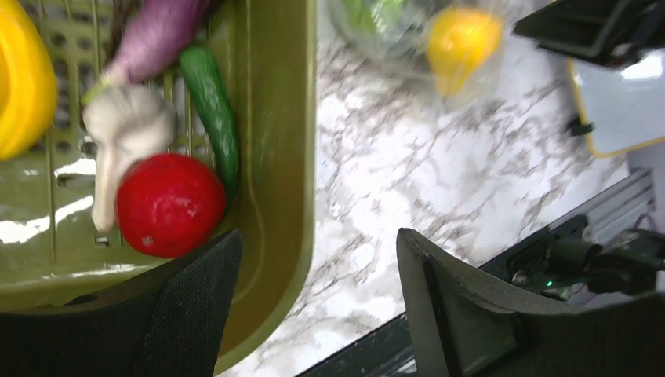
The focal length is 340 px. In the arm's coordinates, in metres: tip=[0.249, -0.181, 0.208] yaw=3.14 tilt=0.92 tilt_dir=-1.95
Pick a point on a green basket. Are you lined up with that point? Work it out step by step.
Green basket: pixel (63, 261)
Going straight down, the gripper lands at: (280, 220)
Gap right in the picture ≈ -0.133 m
Gap up in the picture ≈ -0.038 m
Picture right, in the arm's axes = (cos(yaw), sin(yaw)) = (cos(3.14), sin(3.14)) = (-1.000, 0.002)
Picture up, in the arm's axes = (-sin(yaw), cos(yaw)) = (-0.002, -1.000)
Move = gap right · picture right + gap up · picture up = -0.133 · (-1.000, 0.002) + (-0.038) · (-0.002, -1.000) = (0.133, 0.038) m
Goal = tip + move = (0.249, -0.181) + (0.133, 0.038) = (0.382, -0.143) m
Length of the move = √(0.133² + 0.038²) = 0.138 m
Lined up (within 0.02 m)? 0.138 ≥ 0.02, so no
